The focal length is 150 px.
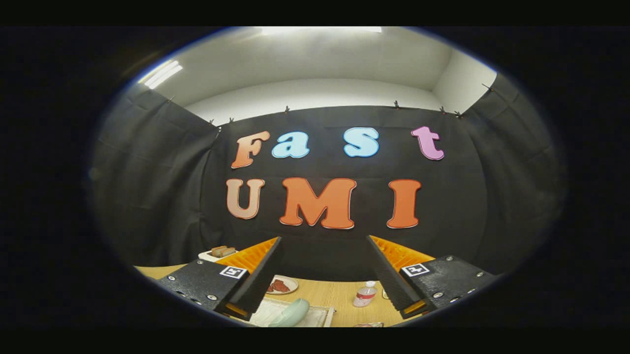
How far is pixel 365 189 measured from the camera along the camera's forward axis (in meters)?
0.674

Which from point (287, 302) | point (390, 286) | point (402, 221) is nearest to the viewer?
point (390, 286)

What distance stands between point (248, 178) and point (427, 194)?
99.2cm

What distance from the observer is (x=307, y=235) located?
0.695 metres

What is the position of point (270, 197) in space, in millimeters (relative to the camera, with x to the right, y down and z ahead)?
(-235, 76, 771)

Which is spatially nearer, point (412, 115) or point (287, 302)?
point (287, 302)

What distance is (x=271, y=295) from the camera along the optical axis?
0.472m

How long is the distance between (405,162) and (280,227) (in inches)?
28.29

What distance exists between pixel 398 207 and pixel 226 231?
100.8 centimetres

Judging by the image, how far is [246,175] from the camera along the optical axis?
32.74 inches

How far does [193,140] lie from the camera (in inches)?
29.51

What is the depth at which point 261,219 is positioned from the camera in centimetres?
76.2

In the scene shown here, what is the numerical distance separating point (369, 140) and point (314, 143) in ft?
0.960

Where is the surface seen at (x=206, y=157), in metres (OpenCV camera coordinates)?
(-0.755, -0.185, 0.819)

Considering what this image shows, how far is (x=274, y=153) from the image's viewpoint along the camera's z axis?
0.813 metres

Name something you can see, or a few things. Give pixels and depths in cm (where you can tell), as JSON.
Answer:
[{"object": "white rack", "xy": [322, 314]}, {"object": "wooden table", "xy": [334, 295], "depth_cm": 47.9}, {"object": "pale green dish", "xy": [291, 313]}, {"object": "white cap", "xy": [371, 284]}]

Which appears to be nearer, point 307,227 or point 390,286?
point 390,286

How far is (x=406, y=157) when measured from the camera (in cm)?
65.4
